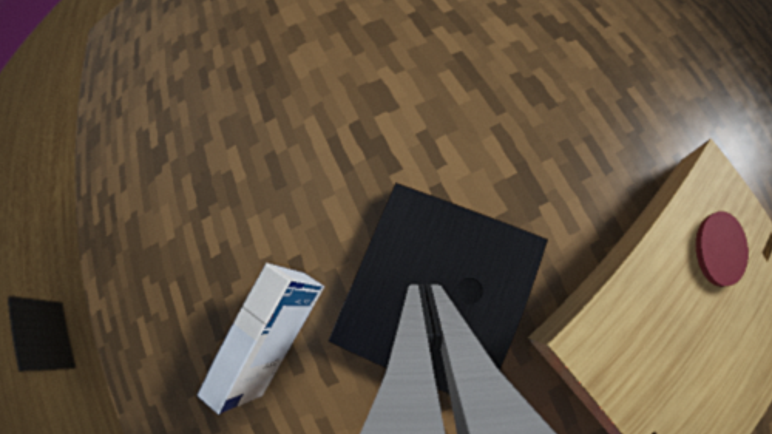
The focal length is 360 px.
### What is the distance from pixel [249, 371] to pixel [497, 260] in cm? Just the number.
14.9

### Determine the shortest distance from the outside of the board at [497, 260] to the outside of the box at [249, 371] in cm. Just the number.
1.8

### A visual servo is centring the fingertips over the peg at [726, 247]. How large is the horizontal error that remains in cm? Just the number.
18.0

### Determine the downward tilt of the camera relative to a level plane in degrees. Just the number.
73

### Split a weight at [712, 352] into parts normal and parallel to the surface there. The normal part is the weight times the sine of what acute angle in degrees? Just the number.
90

